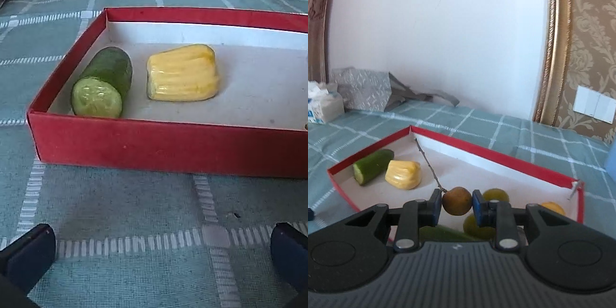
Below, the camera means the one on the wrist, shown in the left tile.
> From this photo, how wide is the yellow fruit chunk at 183,72? A rough figure will do. Don't use digits.
two inches
> What depth would a depth sensor at the camera report for the yellow fruit chunk at 183,72? A rough figure will do. Don't use digits.
nine inches
> How far does the tray at 266,154 lie from the point of view of this shot? A rough figure will do. Don't use digits.
seven inches
